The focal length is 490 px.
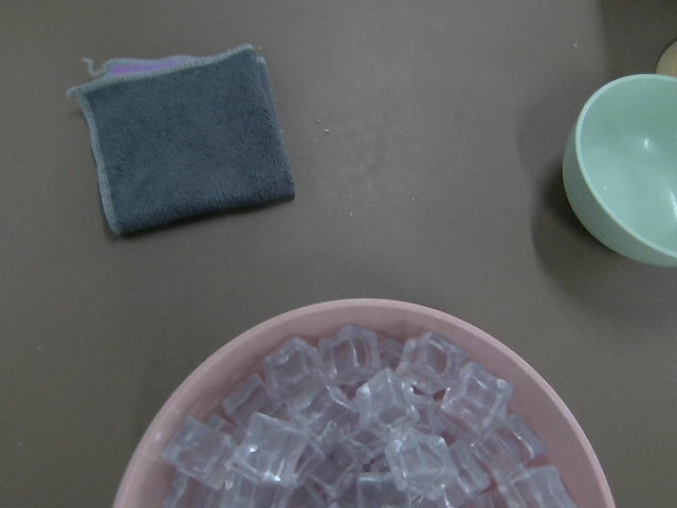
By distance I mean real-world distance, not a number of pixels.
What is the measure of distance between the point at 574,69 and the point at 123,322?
0.39 m

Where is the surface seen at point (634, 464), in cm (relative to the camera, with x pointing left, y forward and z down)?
(-18.1, 29.9, 13.0)

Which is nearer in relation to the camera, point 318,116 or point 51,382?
point 51,382

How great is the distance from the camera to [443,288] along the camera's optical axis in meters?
0.33

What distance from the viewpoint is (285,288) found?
1.036 feet

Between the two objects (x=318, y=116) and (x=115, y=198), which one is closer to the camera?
(x=115, y=198)

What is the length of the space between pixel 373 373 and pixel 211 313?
0.12 metres

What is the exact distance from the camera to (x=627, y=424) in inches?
12.05

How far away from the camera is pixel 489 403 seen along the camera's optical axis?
0.22m

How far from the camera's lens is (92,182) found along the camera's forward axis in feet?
1.07

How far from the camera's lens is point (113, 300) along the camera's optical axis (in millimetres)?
304

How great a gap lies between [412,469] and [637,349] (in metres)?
0.20

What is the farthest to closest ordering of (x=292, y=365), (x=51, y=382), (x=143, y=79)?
(x=143, y=79) → (x=51, y=382) → (x=292, y=365)

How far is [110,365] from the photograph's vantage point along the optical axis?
29.1 cm

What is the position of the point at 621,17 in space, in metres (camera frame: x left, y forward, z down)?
(-0.244, 0.422, -0.204)

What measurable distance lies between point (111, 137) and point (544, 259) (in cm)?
30.7

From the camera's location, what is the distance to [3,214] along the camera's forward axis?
315 mm

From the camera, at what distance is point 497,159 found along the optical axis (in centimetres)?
36.2

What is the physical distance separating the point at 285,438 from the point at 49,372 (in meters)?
0.16

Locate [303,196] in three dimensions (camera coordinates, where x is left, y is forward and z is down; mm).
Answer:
(25, 338, -39)

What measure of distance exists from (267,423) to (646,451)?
0.24 meters

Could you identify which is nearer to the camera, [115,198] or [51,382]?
[51,382]

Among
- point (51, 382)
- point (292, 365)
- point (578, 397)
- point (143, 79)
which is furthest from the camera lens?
point (143, 79)
